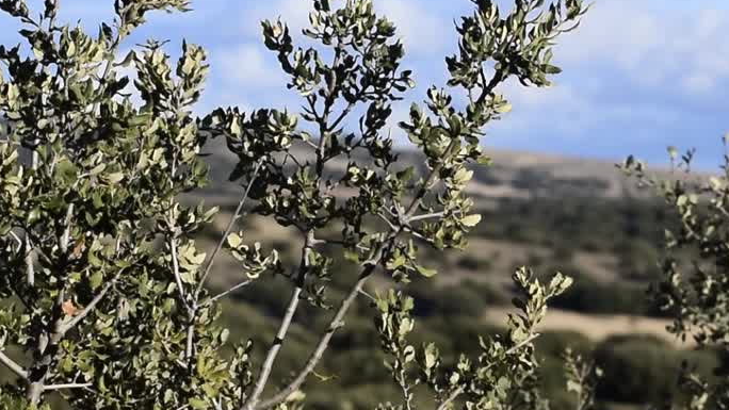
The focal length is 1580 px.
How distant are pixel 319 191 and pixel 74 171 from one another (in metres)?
1.67

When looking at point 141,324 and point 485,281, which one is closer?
point 141,324

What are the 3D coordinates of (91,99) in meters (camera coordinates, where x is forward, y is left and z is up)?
(9.46, 1.64, 0.63)

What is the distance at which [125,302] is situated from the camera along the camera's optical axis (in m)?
9.57

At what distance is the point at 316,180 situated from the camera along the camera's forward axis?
9.95 metres

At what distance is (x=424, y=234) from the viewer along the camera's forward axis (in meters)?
9.74

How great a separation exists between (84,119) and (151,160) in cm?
52

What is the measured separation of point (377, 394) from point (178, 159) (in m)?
31.1

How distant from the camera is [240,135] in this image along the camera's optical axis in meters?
10.1

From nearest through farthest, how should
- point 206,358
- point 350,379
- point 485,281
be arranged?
point 206,358
point 350,379
point 485,281

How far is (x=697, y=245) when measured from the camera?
16.0m

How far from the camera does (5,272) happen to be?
380 inches

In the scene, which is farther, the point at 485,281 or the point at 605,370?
the point at 485,281

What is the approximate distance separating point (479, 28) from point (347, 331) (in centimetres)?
4424

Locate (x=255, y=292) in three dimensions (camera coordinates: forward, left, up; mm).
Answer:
(66305, 4576, -3657)

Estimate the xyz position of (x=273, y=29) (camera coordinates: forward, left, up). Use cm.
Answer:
(1025, 59, 115)

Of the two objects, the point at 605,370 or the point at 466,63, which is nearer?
the point at 466,63

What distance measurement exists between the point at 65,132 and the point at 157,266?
3.30 feet

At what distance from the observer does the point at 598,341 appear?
56516mm

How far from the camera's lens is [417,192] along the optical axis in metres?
9.68

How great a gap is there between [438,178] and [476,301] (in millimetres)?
56037

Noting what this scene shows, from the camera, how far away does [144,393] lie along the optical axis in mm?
9291

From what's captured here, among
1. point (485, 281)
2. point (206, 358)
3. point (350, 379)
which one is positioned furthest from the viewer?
point (485, 281)
